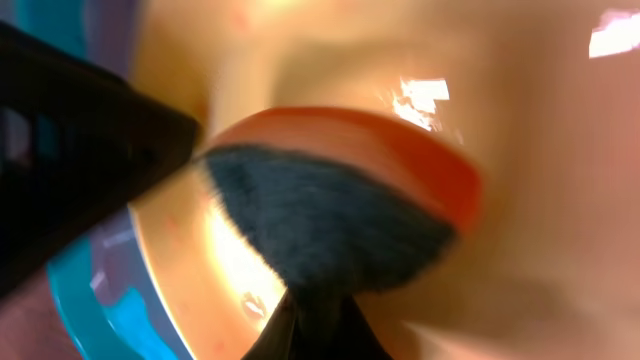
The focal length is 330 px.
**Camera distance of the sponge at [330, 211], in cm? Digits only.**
8.0

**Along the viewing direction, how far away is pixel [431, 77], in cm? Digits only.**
7.6

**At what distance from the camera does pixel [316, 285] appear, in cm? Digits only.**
8.2

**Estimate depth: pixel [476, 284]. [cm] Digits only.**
8.6

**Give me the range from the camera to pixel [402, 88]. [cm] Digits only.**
8.0

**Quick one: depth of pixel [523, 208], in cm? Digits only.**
7.6

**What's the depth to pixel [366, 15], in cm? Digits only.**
7.5

